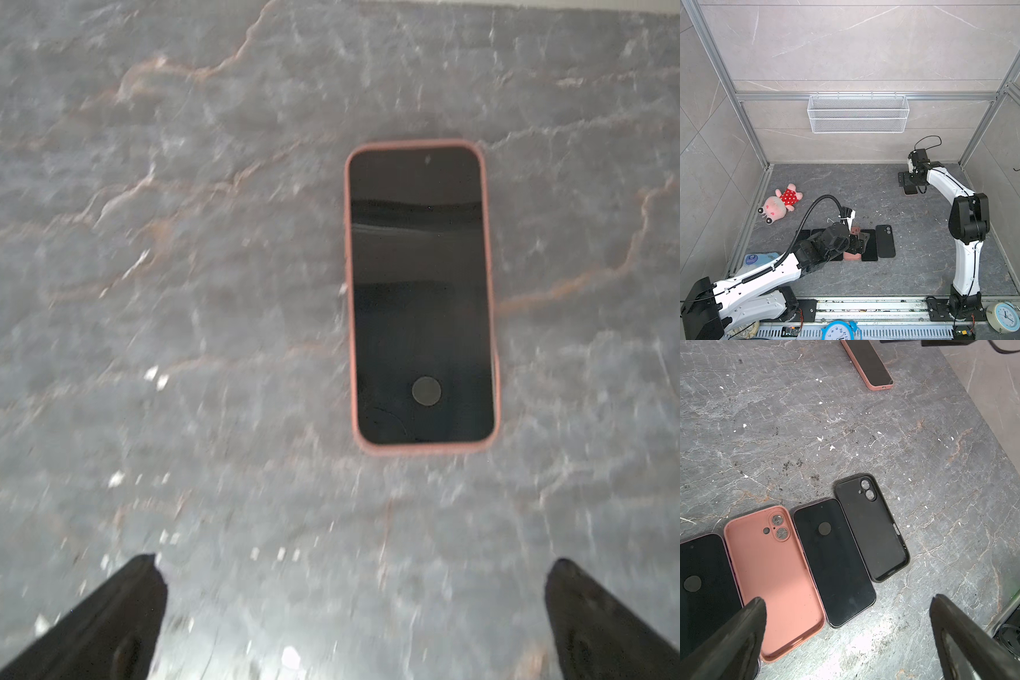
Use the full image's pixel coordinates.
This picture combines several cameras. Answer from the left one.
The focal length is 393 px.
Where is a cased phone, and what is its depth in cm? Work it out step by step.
Location: (424, 297)
Opposite edges: (416, 141), (427, 451)
Span in pixels = sqrt((427 - 416)^2 + (451 - 141)^2) = 310 px
True span: about 15.9 cm
Distance = focal length * true span / span in pixels = 393 * 15.9 / 310 = 20.2 cm
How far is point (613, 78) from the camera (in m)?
0.229
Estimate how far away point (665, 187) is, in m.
0.224
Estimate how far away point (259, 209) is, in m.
0.219
